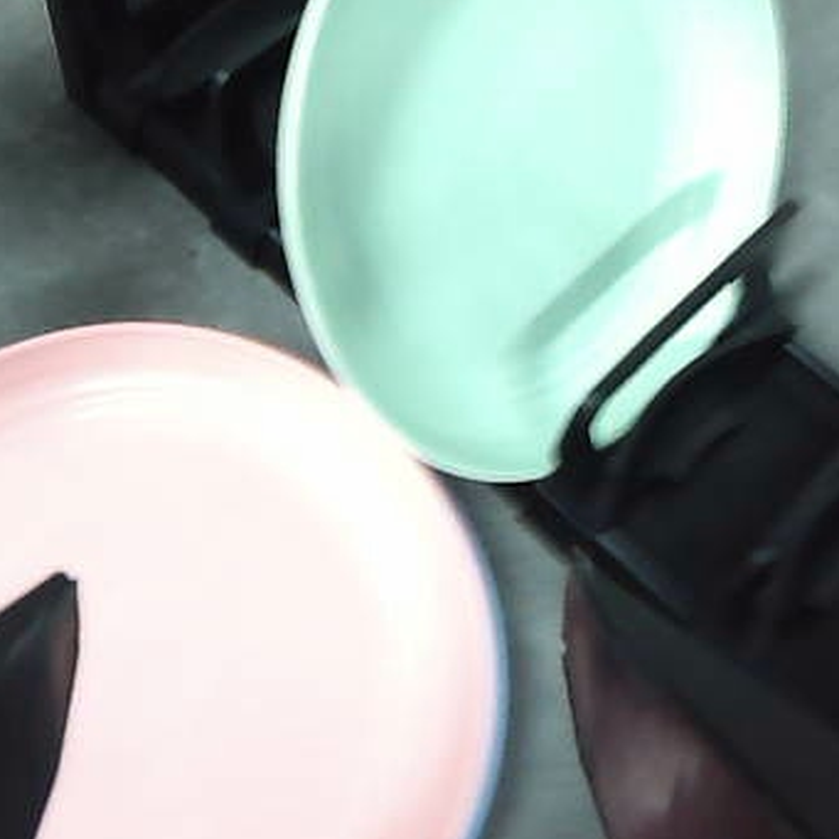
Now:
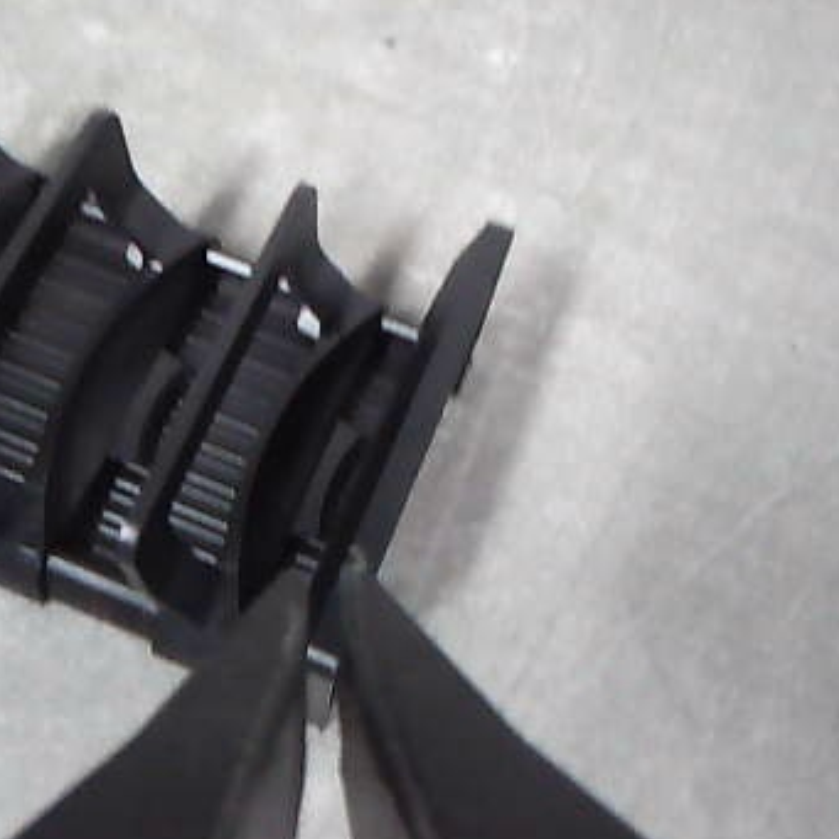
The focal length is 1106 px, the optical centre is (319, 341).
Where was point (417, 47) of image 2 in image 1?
out of view
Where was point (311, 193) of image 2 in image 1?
out of view
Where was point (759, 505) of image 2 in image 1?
out of view
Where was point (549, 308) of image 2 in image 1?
out of view
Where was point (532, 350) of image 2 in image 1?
out of view
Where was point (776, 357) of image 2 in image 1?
out of view
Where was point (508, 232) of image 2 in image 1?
out of view
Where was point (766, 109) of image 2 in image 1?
out of view
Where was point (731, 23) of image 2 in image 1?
out of view
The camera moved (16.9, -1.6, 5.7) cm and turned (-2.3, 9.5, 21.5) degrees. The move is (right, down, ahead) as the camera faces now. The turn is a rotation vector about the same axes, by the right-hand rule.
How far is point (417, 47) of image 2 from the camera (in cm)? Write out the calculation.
Match in image 1: out of view, so can't triangulate
Estimated depth ≈ 39.7 cm
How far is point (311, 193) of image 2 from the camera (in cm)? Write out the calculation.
Match in image 1: out of view, so can't triangulate
Estimated depth ≈ 28.1 cm
